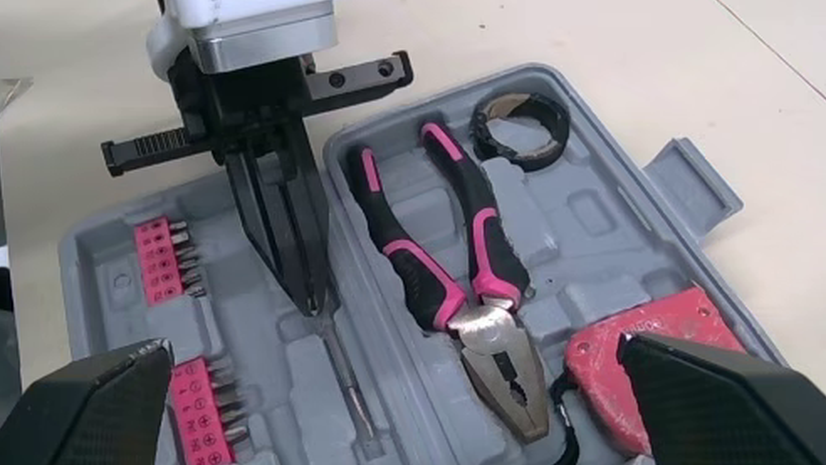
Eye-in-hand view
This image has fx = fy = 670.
Width across the black tape roll, please.
Answer: Something like 43 millimeters.
From the camera's point of view, which is nearer: the black tape roll or the scuffed red tape measure at (x=200, y=428)?
Answer: The scuffed red tape measure is closer.
